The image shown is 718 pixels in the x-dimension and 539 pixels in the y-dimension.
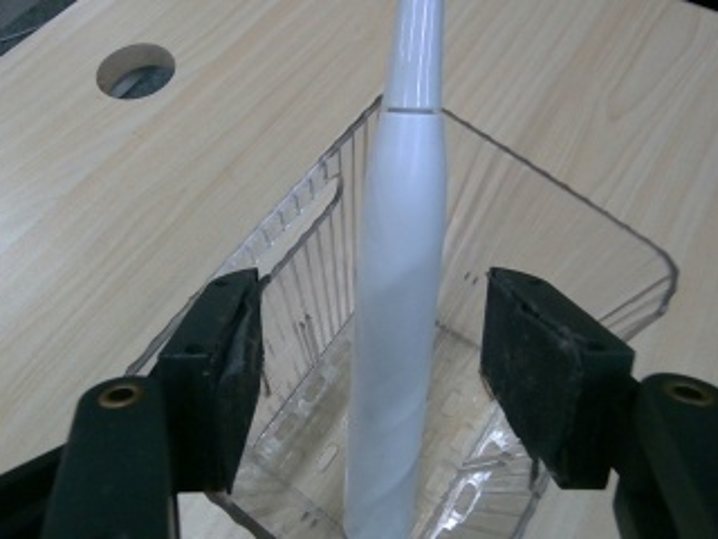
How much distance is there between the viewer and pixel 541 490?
0.117 meters

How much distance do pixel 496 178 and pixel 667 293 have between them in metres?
0.052

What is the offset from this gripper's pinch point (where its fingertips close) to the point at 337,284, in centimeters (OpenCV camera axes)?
(-1.2, -0.2, 6.8)

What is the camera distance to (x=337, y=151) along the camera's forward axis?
0.128 m

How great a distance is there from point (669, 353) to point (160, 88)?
321 millimetres

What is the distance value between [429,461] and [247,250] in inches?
5.40

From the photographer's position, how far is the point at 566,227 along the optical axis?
5.42 inches

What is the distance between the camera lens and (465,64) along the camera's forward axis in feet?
1.011

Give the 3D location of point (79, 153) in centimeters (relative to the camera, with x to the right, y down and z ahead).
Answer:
(-15.9, -6.6, 26.9)

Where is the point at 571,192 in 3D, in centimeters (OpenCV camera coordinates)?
(5.5, -2.0, 13.0)

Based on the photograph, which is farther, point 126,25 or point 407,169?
point 126,25

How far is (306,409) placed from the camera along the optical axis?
209 millimetres

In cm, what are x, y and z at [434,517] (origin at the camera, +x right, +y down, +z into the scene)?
(2.9, 9.8, 19.3)

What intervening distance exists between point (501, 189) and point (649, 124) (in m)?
0.203

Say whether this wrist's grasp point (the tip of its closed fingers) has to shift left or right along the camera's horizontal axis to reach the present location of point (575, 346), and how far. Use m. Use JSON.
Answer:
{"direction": "right", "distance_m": 0.027}

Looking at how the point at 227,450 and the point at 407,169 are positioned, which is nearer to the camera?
the point at 227,450

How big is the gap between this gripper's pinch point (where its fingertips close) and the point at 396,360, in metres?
0.034

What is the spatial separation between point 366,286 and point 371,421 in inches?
1.69

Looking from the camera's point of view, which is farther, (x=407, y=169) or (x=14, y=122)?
(x=14, y=122)

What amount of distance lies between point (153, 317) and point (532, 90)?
252mm

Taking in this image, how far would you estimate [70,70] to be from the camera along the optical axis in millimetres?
298

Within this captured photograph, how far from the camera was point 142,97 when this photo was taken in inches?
11.56

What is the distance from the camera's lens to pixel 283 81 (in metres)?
0.297

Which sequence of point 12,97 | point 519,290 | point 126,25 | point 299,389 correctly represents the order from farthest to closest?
point 126,25 → point 12,97 → point 299,389 → point 519,290

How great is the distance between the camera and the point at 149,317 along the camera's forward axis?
0.227 m

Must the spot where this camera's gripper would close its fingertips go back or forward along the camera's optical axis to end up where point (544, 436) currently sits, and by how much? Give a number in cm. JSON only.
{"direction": "back", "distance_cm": 3.4}

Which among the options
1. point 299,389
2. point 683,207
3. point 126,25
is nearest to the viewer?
point 299,389
